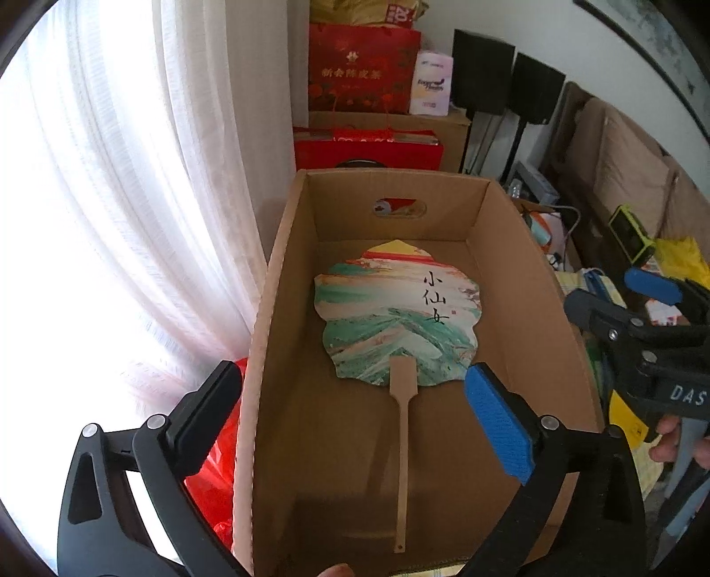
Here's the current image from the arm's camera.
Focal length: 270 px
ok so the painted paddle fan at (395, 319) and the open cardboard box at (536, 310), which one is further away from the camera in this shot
painted paddle fan
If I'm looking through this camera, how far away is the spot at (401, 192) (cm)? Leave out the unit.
31.4
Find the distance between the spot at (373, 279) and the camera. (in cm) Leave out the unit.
32.7
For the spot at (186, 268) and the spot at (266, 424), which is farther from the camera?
spot at (186, 268)
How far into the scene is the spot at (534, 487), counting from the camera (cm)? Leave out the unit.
4.0
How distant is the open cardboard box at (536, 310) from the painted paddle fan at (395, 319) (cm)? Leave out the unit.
14.8
